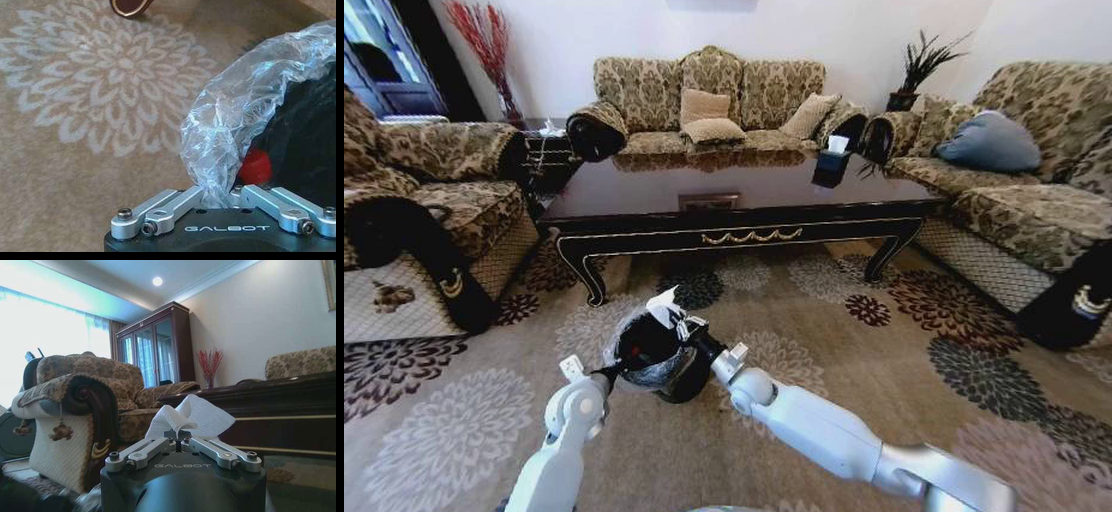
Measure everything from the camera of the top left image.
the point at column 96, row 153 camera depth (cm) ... 51
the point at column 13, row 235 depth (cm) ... 41
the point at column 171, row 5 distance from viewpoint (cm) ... 84
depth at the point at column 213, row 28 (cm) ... 84
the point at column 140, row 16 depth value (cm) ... 76
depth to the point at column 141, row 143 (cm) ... 55
